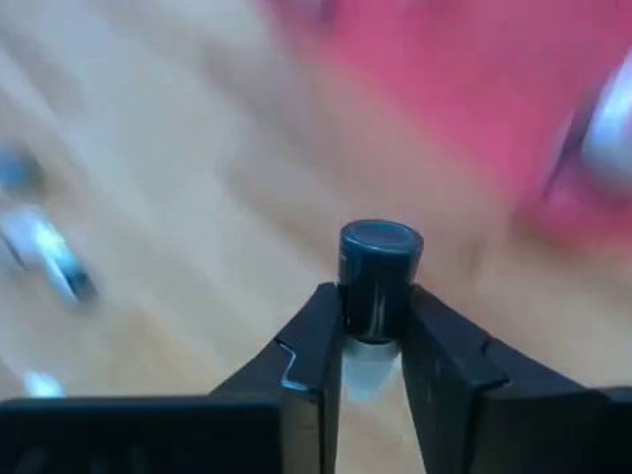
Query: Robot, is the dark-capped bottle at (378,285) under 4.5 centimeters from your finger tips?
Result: yes
